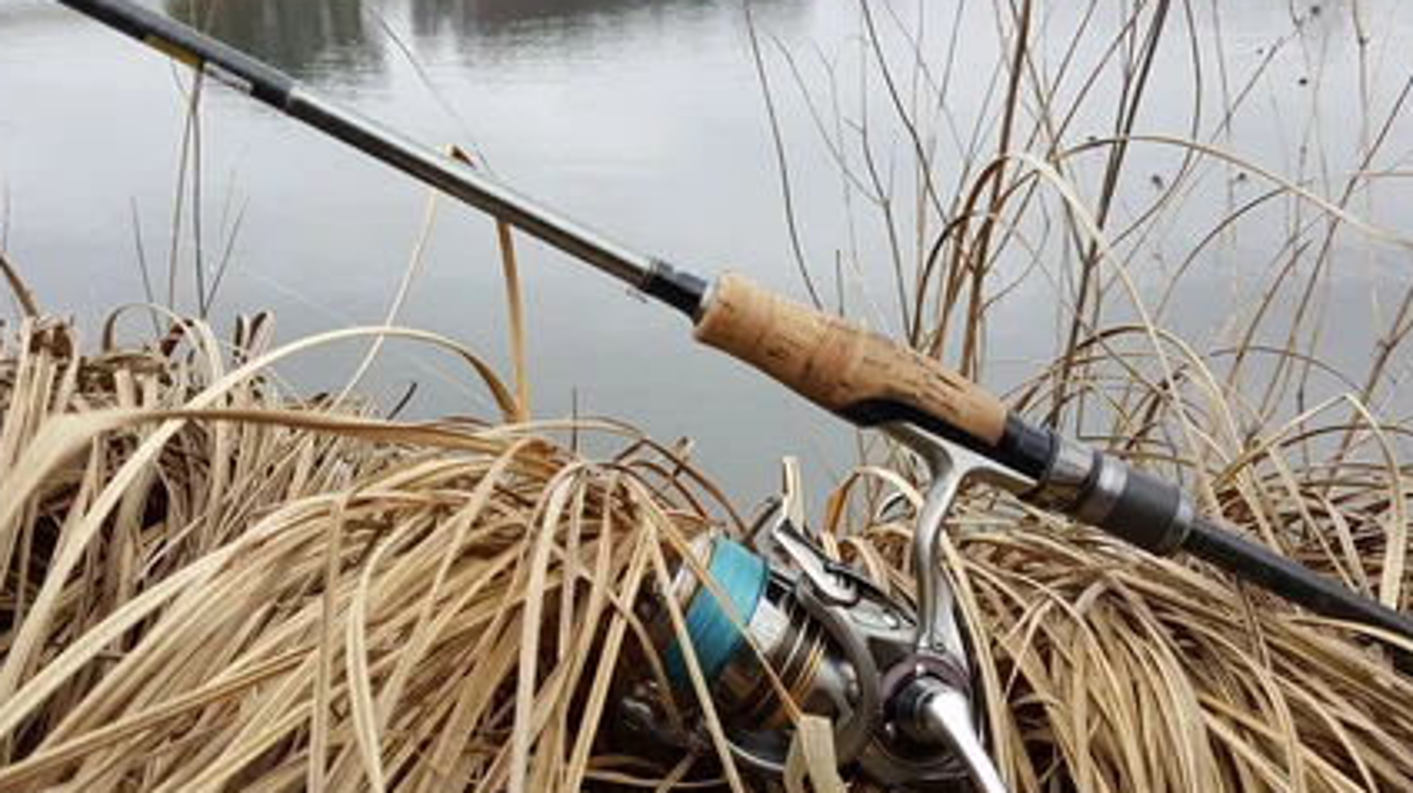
Input: Length of the cork grip seen at x=841, y=361 (longest side)?
Output: 7.8 cm
Input: The cork grip seen at x=841, y=361 width?
Output: 2.1 cm
Input: Can you measure the cork grip seen at x=841, y=361 to the fishing reel seen at x=861, y=688?
Output: 8.5 cm
